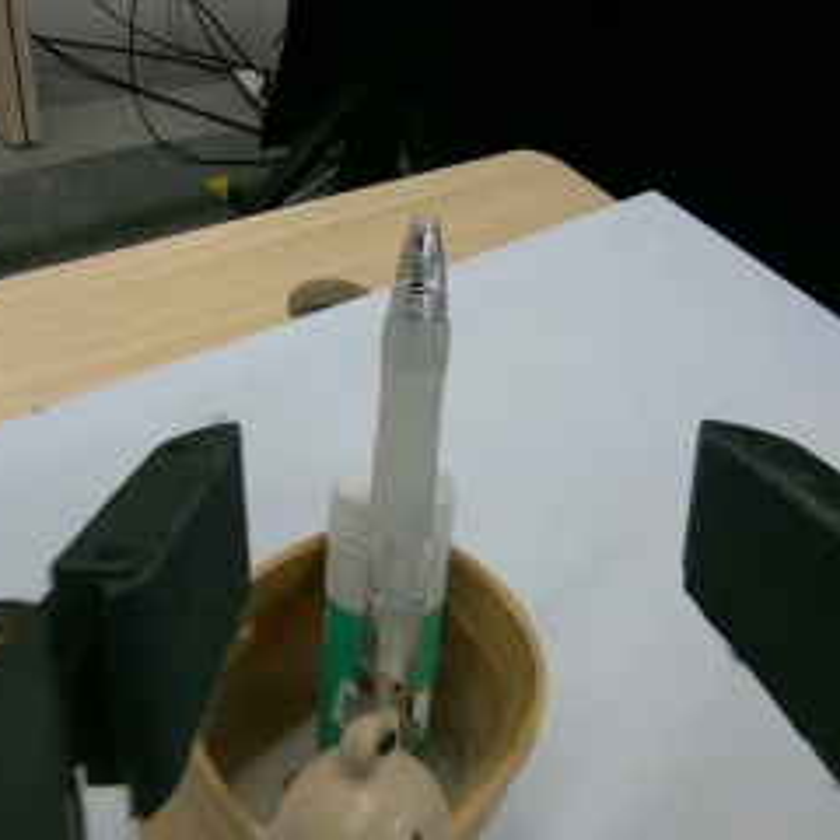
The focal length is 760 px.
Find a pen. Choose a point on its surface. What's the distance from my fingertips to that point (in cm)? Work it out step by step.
Where the fingertips would meet: at (473, 471), depth ~ 11.4 cm
Pen: at (418, 323), depth ~ 11.5 cm
Forward = object depth - fingertip depth = 11.5 - 11.4 = 0.1 cm
Right of the fingertips ~ -0.8 cm
Down from the fingertips ~ -2.2 cm
Straight-line distance = sqrt(forward**2 + right**2 + down**2) = sqrt(0.1**2 + (-0.8)**2 + (-2.2)**2) = 2.3 cm
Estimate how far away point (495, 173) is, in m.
0.51
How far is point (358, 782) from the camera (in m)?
0.11
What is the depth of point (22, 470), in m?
0.26
